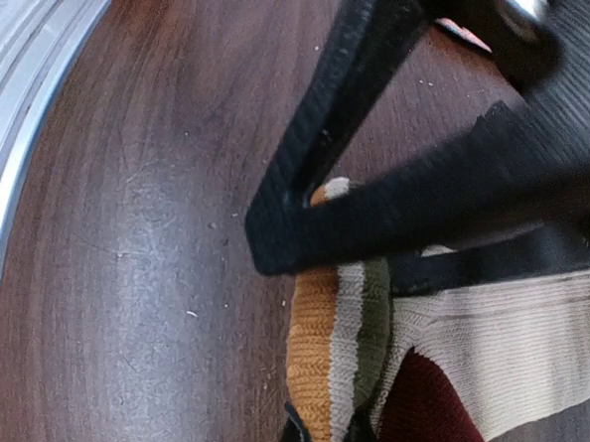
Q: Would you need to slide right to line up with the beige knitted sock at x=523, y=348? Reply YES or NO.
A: YES
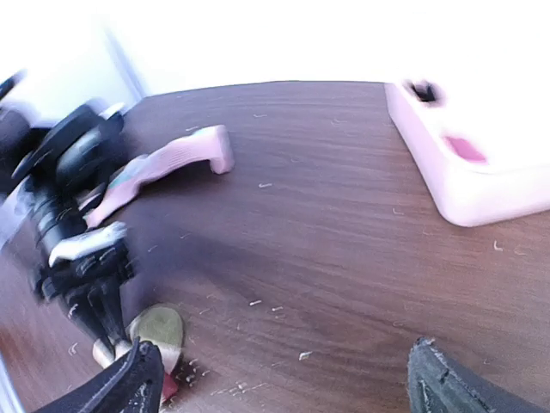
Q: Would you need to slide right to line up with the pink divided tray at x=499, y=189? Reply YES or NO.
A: YES
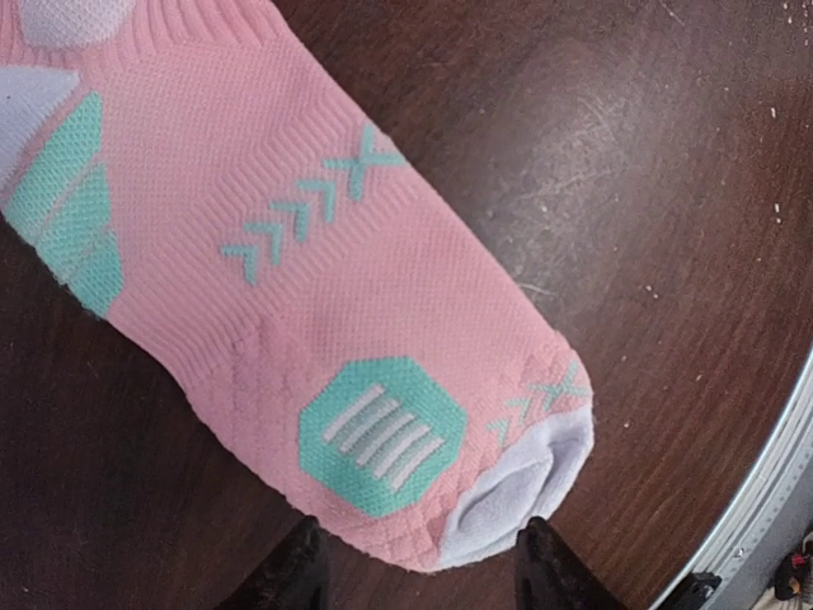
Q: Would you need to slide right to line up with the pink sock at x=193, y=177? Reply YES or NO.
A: NO
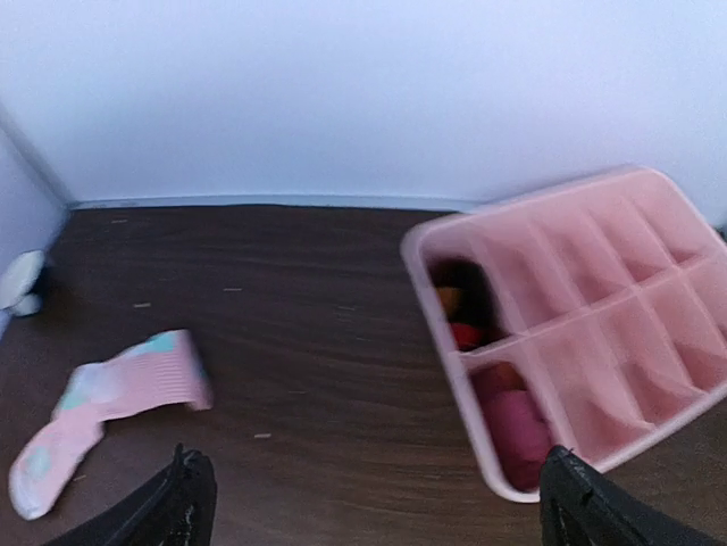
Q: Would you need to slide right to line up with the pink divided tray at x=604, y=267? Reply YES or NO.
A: YES
